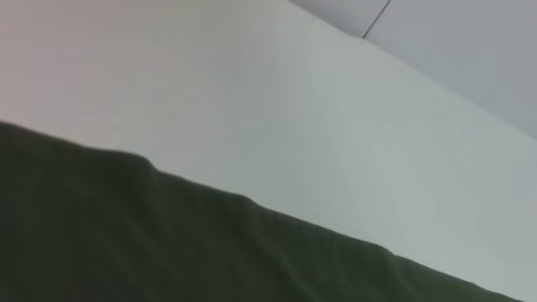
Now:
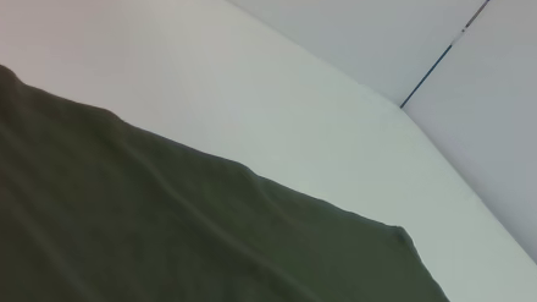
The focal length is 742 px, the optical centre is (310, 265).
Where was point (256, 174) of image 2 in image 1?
[393, 253]
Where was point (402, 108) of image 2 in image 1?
out of view
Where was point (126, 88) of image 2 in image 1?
[264, 162]
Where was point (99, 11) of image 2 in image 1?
[243, 73]
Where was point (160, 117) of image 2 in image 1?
[297, 194]
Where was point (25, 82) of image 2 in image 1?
[162, 170]
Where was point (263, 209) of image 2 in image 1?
[399, 299]
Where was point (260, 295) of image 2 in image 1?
out of view
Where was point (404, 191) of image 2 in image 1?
out of view
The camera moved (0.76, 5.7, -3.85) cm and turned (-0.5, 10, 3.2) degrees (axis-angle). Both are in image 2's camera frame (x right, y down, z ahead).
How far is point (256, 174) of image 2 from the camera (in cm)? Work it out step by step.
Same point in image 1: (393, 253)
Lens distortion: small
Corrected for the turn = (393, 253) rotated by (0.5, -10, -3.2) degrees = (262, 246)
Shift in y = 246 - 174 = 72 px
Pixels from centre = 246 - 265 = -19 px
Depth = (focal length * move down - pixels from centre * move ahead) / shift = (742 * 5.7 - (-19) * (-3.85)) / 72 = (4229.4 - 73.15) / 72 = 4156.25 / 72 = 57.7 cm
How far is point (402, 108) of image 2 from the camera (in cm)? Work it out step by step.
Same point in image 1: out of view, so can't triangulate
Depth by eye: about 123.0 cm
